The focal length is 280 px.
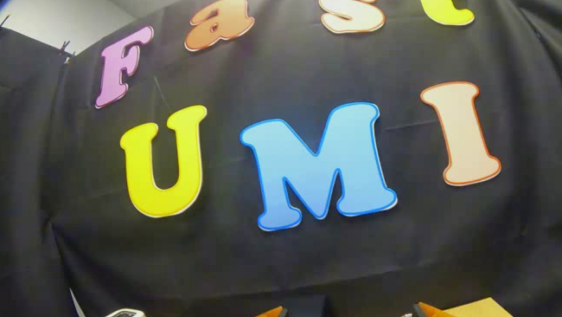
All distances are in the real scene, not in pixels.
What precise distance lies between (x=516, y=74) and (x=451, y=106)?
25.5cm

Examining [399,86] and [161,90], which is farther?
[161,90]

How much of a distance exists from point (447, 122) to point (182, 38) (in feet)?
2.773

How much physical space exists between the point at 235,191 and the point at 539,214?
0.812m

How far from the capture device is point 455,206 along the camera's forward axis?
55.7 cm

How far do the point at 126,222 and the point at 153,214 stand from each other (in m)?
0.119

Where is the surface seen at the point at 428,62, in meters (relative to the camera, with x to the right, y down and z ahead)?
(0.366, -0.301, 0.612)

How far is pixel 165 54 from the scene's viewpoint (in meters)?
0.803

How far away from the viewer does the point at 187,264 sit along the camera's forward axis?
69.9 cm

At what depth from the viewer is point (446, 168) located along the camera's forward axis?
0.572m

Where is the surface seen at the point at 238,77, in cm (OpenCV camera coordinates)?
(-12.5, -25.3, 73.0)

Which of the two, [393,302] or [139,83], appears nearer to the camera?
[393,302]

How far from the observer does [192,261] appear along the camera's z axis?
697 millimetres

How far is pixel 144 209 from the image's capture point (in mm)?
730

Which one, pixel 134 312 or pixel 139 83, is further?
pixel 139 83

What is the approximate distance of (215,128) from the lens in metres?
0.725

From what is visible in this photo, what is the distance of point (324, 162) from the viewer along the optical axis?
2.117ft

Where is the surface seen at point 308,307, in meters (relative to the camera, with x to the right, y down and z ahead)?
(0.042, 0.336, 0.479)

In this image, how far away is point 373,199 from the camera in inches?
23.98

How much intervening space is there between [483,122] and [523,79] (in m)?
0.216

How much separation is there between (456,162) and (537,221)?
12.03 inches
